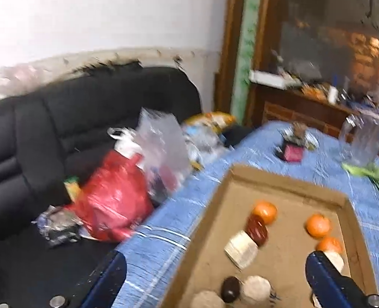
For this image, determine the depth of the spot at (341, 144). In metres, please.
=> It's about 0.471 m away.
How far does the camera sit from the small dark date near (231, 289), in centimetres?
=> Roughly 17.9 cm.
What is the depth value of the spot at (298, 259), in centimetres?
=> Close to 22.6 cm.
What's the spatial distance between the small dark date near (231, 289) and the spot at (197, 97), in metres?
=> Close to 1.318 m.
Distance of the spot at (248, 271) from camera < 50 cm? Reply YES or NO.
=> YES
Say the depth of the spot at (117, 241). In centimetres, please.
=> The spot at (117, 241) sits about 62.7 cm away.
